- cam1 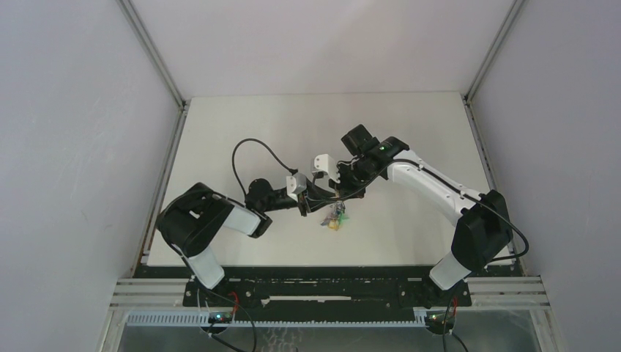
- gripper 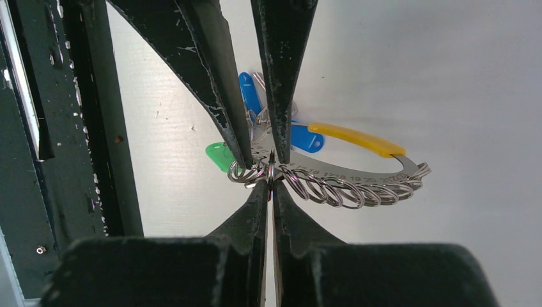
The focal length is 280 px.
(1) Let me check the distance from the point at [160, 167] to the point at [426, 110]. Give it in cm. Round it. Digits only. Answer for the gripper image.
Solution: 28
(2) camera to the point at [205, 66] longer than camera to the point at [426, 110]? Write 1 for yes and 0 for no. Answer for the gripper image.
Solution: 0
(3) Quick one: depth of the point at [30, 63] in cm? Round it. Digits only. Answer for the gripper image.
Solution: 26
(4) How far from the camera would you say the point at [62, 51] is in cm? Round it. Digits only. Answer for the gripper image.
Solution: 26
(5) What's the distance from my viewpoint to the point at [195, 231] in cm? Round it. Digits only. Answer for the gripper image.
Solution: 31
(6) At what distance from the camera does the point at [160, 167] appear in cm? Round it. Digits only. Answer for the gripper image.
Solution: 29
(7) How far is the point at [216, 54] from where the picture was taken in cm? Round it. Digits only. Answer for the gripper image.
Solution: 9
